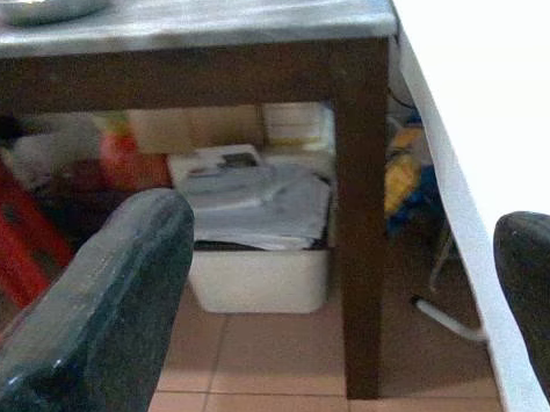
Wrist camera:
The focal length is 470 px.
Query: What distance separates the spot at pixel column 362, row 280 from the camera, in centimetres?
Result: 70.6 cm
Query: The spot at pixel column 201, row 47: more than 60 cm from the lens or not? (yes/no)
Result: no
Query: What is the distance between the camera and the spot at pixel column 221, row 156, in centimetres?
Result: 107.4 cm
